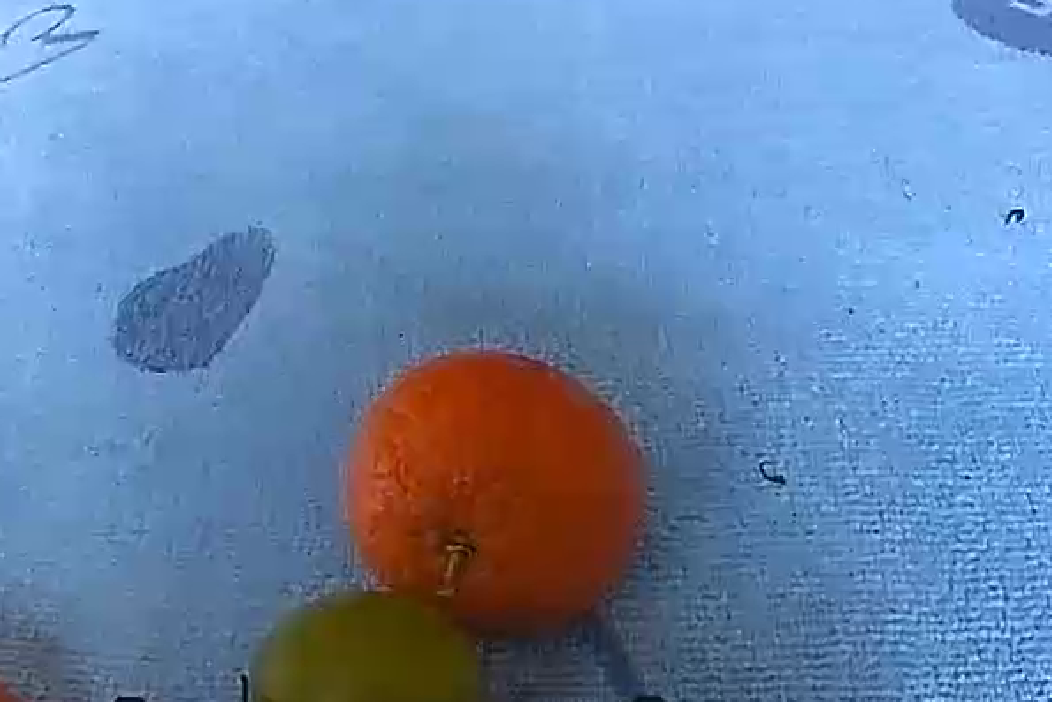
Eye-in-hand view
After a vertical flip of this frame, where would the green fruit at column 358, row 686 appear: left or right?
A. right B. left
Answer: B
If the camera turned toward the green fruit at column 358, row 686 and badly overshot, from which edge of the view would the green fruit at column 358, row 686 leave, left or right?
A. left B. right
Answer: B
